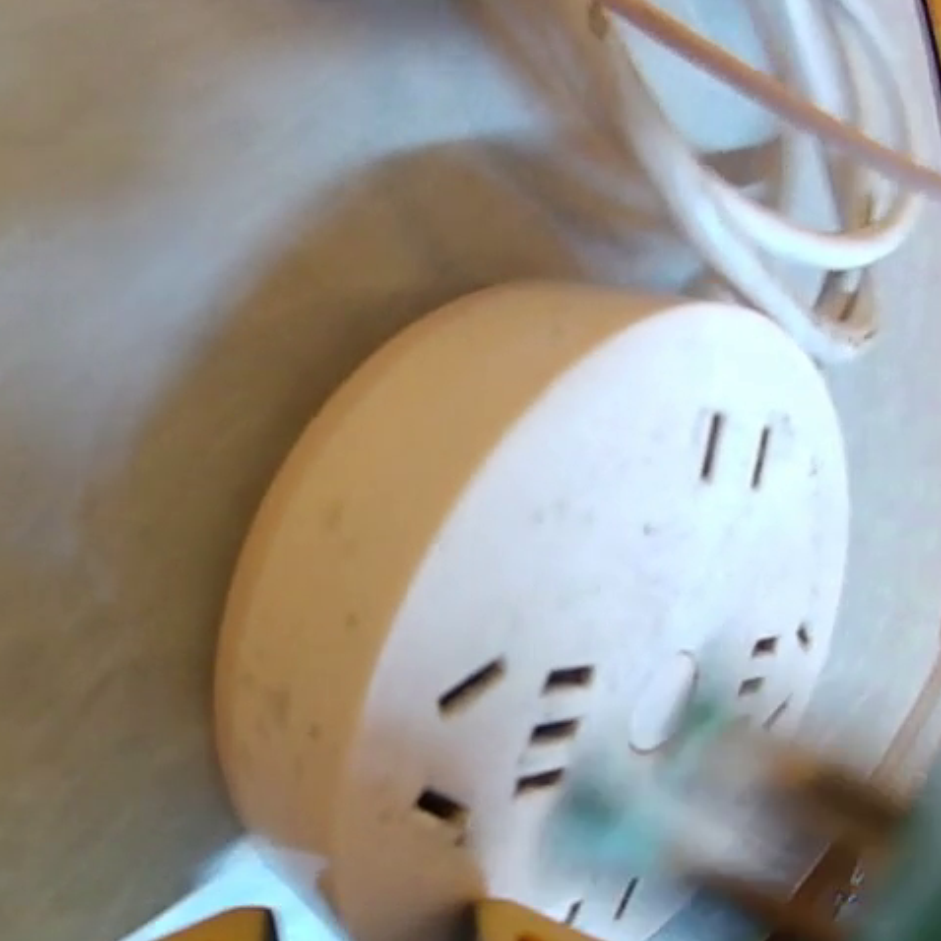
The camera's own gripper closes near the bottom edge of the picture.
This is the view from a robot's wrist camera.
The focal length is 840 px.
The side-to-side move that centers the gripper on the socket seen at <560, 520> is 1.7 cm to the right.
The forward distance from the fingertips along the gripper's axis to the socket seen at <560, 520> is 0.9 cm.
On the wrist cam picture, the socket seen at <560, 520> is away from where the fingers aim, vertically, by 4.9 cm up.
